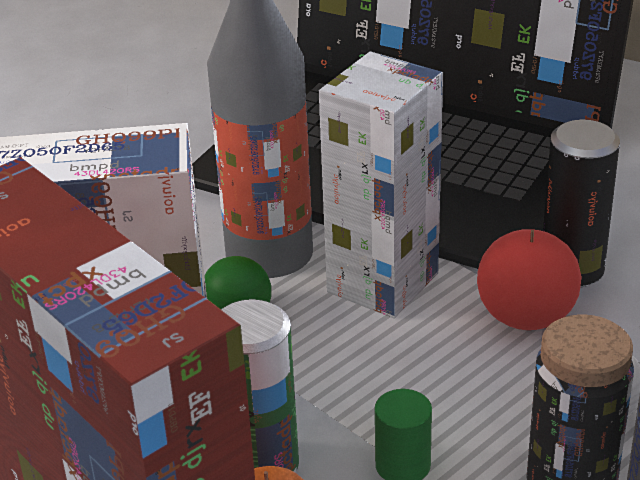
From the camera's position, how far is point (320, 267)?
110.4 centimetres

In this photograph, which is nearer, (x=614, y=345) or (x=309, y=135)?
(x=614, y=345)

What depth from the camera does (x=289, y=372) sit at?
85.2cm

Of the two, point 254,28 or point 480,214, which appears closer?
point 254,28

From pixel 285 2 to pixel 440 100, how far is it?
0.572 metres

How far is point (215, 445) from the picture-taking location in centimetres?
63.7

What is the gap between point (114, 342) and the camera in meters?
0.602

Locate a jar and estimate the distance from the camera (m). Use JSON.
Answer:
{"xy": [580, 400], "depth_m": 0.807}

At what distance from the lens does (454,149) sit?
122.3cm

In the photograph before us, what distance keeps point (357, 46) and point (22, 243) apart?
27.78 inches

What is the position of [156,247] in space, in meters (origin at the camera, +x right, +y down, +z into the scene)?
(-0.113, 0.005, 0.896)

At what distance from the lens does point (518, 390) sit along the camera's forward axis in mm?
972

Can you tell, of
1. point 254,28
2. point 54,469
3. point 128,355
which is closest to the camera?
point 128,355

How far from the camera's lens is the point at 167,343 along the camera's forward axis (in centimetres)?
60.0

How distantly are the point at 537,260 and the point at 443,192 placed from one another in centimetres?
19.9

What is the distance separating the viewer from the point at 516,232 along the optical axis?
3.331ft

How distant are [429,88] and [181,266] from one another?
229 mm

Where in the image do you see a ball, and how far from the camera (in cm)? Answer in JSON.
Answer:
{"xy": [236, 281], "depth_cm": 100.8}

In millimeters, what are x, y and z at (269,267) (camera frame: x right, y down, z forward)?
(-42, 23, 1087)
